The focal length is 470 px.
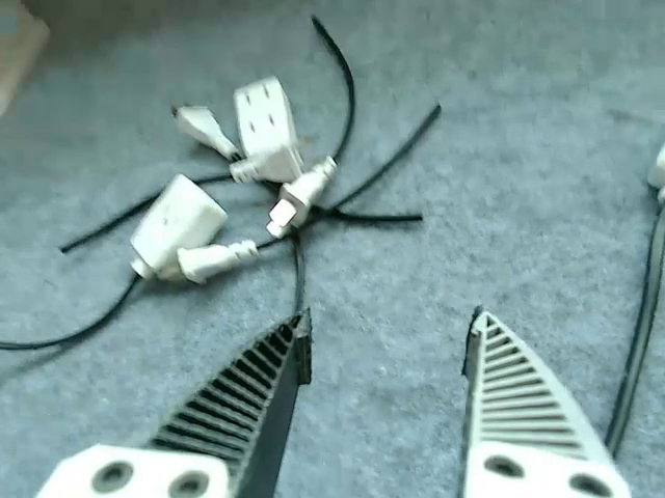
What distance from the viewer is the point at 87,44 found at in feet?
1.153

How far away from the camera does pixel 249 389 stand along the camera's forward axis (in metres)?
0.097

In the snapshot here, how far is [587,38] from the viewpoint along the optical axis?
0.815 feet

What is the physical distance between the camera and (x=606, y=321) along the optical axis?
0.619 ft

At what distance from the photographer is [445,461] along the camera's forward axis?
0.181m

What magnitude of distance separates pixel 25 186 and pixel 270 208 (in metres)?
0.169

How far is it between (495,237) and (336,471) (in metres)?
0.122

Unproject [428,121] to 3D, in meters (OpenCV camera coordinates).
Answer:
(0.051, -0.067, 0.248)

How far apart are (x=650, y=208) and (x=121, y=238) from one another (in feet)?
0.858

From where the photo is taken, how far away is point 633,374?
0.579 ft

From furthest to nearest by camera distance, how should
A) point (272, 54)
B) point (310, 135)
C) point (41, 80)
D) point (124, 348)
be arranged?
point (41, 80)
point (272, 54)
point (310, 135)
point (124, 348)

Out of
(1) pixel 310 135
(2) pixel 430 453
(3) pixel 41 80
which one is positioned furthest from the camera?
(3) pixel 41 80

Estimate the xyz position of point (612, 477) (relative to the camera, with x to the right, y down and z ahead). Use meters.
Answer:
(0.043, 0.035, 0.071)

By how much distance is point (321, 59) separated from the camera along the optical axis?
28.6 cm

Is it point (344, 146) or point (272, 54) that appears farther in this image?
point (272, 54)

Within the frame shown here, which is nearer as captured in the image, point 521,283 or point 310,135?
point 521,283

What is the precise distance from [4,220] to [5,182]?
0.103ft

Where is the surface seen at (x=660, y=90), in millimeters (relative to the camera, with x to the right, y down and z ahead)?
(158, -77, 226)

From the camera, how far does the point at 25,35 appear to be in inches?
14.72

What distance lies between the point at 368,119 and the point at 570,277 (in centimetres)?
13.0

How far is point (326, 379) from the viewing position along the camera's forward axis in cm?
20.4

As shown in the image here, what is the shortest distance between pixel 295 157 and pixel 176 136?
8.3cm

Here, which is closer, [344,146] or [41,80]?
[344,146]
